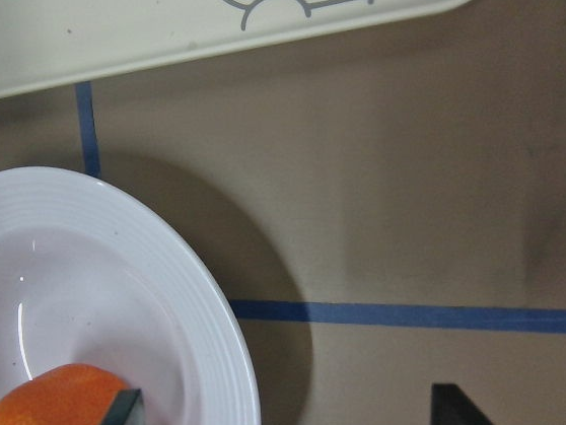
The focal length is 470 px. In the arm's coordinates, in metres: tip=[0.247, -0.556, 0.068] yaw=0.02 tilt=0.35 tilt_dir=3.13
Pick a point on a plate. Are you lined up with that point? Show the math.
Plate: at (52, 271)
Going straight down, the gripper lands at: (324, 333)
Gap right in the image ≈ -0.149 m
Gap up in the image ≈ 0.025 m
Image right, in the arm's axes = (cos(yaw), sin(yaw)) = (cos(0.02), sin(0.02)) = (1.000, 0.020)
Image up, in the arm's axes = (-sin(yaw), cos(yaw)) = (-0.020, 1.000)
Move = gap right × image right + gap up × image up = -0.149 × (1.000, 0.020) + 0.025 × (-0.020, 1.000) = (-0.149, 0.022) m
Target = tip + move = (0.247, -0.556) + (-0.149, 0.022) = (0.098, -0.534) m
Length of the move = √((-0.149)² + 0.022²) = 0.151 m
Lined up (within 0.02 m)? 0.151 ≥ 0.02, so no
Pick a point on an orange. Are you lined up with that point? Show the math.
Orange: at (52, 414)
Going straight down, the gripper lands at: (324, 333)
Gap right in the image ≈ -0.114 m
Gap up in the image ≈ -0.031 m
Image right, in the arm's axes = (cos(yaw), sin(yaw)) = (cos(0.02), sin(0.02)) = (1.000, 0.020)
Image up, in the arm's axes = (-sin(yaw), cos(yaw)) = (-0.020, 1.000)
Move = gap right × image right + gap up × image up = -0.114 × (1.000, 0.020) + (-0.031) × (-0.020, 1.000) = (-0.113, -0.033) m
Target = tip + move = (0.247, -0.556) + (-0.113, -0.033) = (0.134, -0.589) m
Length of the move = √((-0.113)² + (-0.033)²) = 0.118 m
Lined up (within 0.02 m)? 0.118 ≥ 0.02, so no
